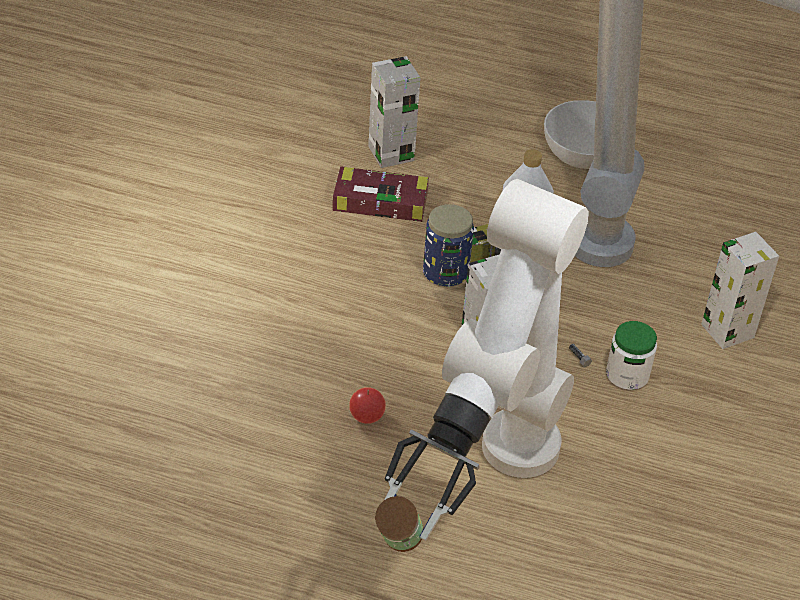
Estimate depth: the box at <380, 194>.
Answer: 2.95 m
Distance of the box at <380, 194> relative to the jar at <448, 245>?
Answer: 0.25 m
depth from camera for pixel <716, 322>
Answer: 2.75 m
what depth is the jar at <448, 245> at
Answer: 2.76 m
